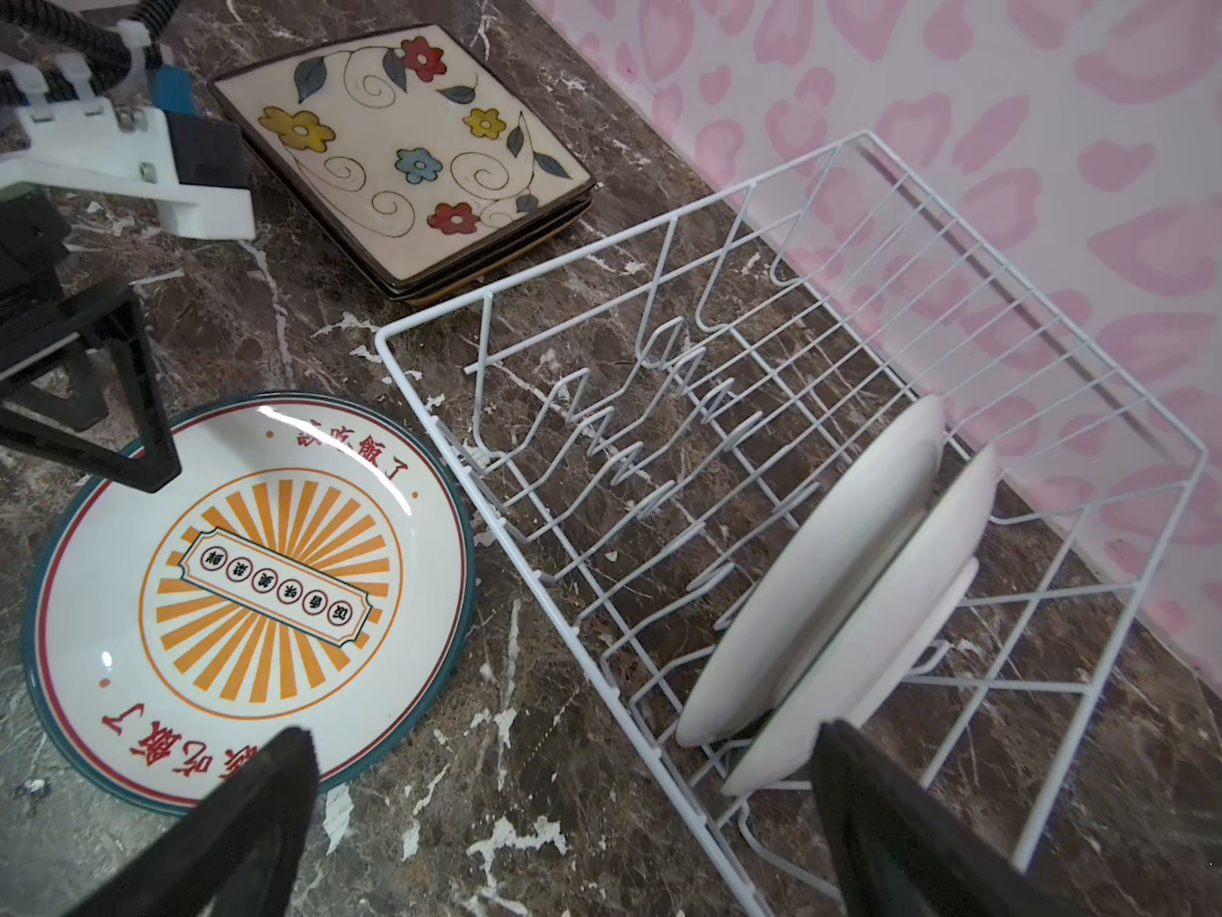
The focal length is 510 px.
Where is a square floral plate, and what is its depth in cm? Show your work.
Location: (432, 173)
Edge pixels: (320, 47), (508, 257)
Size in the image = sqrt((508 - 320)**2 + (257 - 47)**2) = 282 px
Real size ~ 22.2 cm
Depth = focal length * real size / size in the image = 510 * 22.2 / 282 = 40.1 cm
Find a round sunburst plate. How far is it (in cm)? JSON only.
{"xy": [244, 603], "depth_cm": 26.3}
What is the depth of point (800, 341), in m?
0.475
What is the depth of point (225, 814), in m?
0.072
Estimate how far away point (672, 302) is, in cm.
45.3
